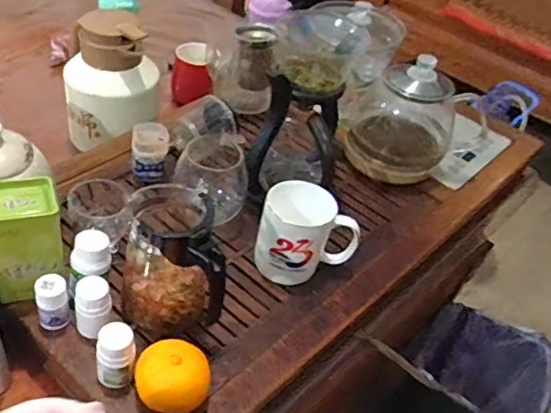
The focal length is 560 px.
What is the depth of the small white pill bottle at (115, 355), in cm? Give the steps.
Endpoints: (115, 321), (115, 389)
True span ≈ 6.6 cm
Span in the image = 389 − 321 = 68 px
Depth = focal length × true span ÷ span in the image = 560 × 6.6 ÷ 68 = 54.4 cm
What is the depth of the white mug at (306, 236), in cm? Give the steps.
Endpoints: (256, 234), (360, 234)
True span ≈ 12.3 cm
Span in the image = 360 − 256 = 104 px
Depth = focal length × true span ÷ span in the image = 560 × 12.3 ÷ 104 = 66.2 cm
